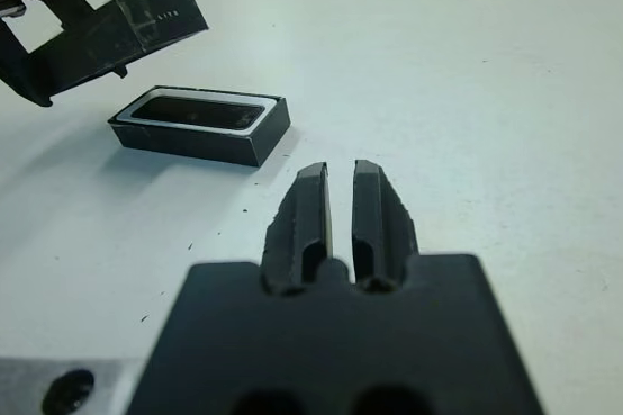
distance from camera to the box at pixel [197, 123] (inches)? A rough figure will do. Tell me briefly.
Answer:
About 8in.
